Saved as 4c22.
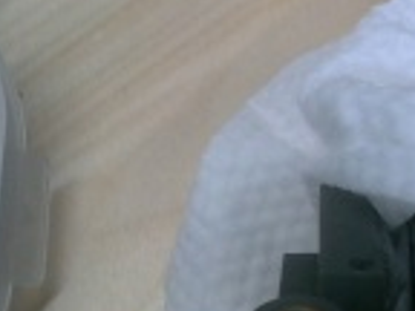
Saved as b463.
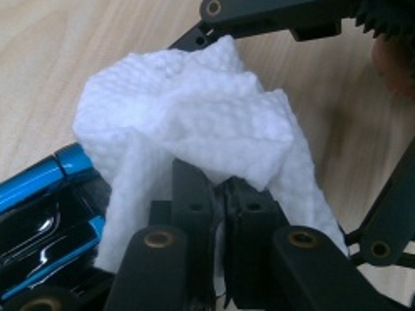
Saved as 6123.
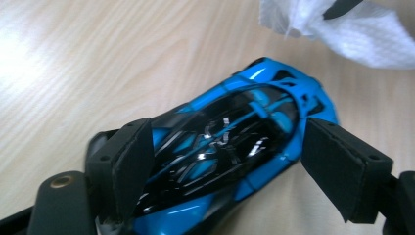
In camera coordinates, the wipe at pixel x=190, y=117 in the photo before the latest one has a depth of 0.083 m.
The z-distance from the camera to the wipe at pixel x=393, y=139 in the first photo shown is 0.087 m.
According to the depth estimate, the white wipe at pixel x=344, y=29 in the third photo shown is 0.124 m from the camera.
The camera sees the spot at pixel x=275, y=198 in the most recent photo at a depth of 0.124 m.
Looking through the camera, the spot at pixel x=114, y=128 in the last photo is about 0.140 m away.
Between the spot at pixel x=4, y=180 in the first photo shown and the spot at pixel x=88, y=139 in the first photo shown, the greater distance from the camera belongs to the spot at pixel x=88, y=139 in the first photo shown.
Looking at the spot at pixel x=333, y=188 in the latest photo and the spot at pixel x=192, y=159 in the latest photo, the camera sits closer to the spot at pixel x=333, y=188 in the latest photo.
